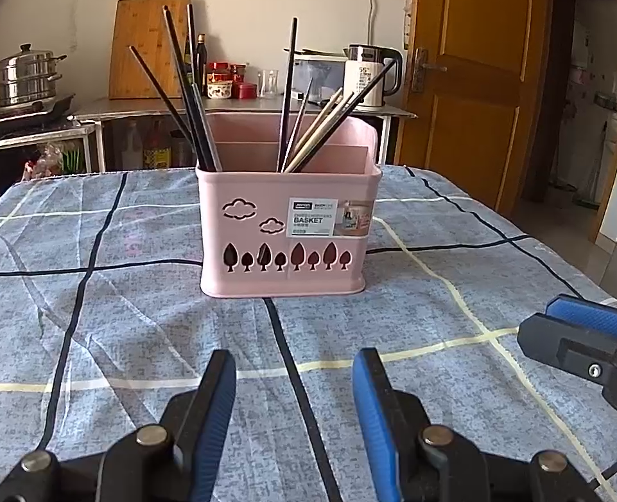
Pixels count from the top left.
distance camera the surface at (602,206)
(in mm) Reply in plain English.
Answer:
From the viewpoint of this photo, the surface at (602,206) is 2336 mm away.
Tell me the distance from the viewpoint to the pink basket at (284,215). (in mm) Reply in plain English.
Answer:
The pink basket at (284,215) has a depth from the camera of 308 mm.
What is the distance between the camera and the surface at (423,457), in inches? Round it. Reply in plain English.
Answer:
From where the picture was taken, the surface at (423,457) is about 3 in away.
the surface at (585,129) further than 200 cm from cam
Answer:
Yes.
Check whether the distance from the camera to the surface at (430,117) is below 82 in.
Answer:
Yes.
